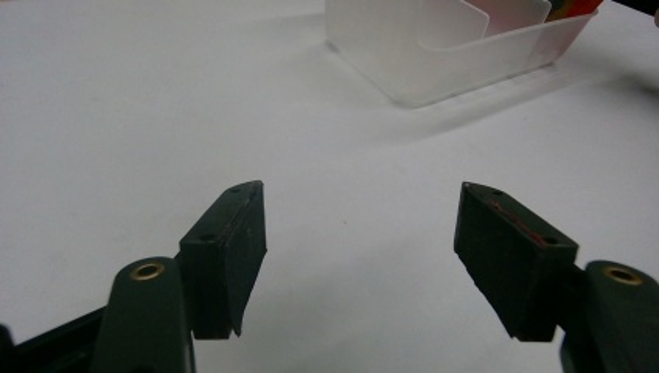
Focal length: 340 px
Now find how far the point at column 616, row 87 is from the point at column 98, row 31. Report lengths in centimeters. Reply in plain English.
Taking depth into account, the point at column 98, row 31 and the point at column 616, row 87 are 47.3cm apart.
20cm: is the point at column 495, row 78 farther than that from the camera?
yep
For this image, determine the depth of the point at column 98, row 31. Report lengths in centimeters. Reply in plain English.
The distance from the camera to the point at column 98, row 31 is 28.5cm.
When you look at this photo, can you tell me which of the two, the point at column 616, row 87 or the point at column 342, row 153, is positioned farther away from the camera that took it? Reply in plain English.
Measured from the camera, the farther of the point at column 616, row 87 and the point at column 342, row 153 is the point at column 616, row 87.
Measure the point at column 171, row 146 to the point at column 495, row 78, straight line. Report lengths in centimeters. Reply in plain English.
The direct distance between the point at column 171, row 146 and the point at column 495, row 78 works out to 26.1cm.
